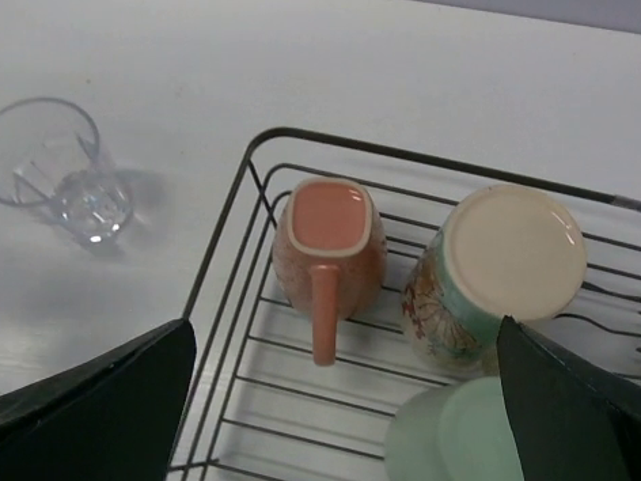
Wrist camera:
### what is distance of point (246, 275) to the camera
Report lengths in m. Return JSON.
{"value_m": 0.429}

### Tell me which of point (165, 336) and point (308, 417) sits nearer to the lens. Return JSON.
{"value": "point (165, 336)"}

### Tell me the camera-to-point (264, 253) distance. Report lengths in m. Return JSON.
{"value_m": 0.439}

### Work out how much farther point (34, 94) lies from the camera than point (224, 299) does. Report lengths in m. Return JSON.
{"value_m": 0.123}

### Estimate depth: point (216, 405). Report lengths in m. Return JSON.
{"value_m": 0.395}

